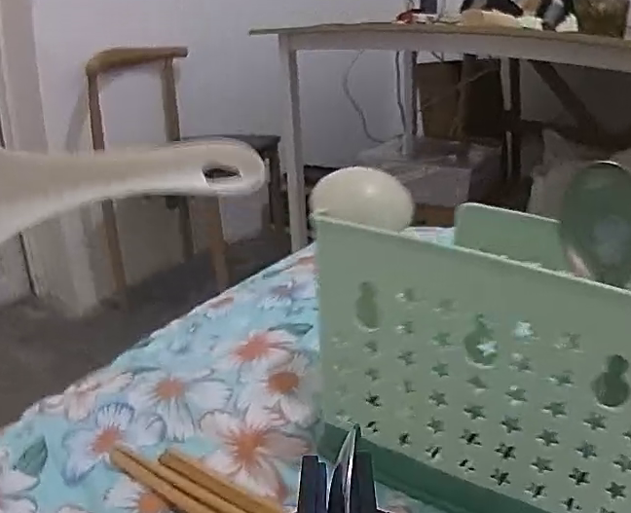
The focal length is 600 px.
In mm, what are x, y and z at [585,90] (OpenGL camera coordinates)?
(856, 558, -1743)

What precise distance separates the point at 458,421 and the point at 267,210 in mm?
1663

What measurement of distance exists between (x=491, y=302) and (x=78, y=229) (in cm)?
147.3

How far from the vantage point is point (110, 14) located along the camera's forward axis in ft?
4.753

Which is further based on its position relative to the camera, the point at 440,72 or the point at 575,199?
the point at 440,72

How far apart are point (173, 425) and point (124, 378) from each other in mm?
58

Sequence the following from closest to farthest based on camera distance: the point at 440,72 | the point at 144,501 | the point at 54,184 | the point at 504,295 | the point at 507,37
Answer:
the point at 54,184 → the point at 504,295 → the point at 144,501 → the point at 507,37 → the point at 440,72

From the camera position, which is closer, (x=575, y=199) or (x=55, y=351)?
(x=575, y=199)

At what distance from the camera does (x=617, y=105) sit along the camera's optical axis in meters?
1.685

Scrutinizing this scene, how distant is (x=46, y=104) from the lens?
138.9cm

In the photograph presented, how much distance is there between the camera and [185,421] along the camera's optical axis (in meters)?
0.331

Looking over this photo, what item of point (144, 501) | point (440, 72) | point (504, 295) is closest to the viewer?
point (504, 295)

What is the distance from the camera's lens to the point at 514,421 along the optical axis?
23.7 centimetres

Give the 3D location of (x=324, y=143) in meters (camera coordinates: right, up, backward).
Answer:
(0.030, 0.386, -2.021)

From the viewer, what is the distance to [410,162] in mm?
1335

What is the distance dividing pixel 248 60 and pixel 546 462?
5.859 feet

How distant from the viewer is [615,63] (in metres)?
0.818

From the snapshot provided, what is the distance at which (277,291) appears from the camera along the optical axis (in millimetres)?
449

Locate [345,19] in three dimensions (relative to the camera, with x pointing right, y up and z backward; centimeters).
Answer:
(10.1, 88.6, -211.2)

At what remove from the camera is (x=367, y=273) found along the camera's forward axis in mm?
256

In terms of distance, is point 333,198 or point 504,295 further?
point 333,198

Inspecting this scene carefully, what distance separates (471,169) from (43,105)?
105.7 centimetres

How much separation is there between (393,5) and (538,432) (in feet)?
7.675
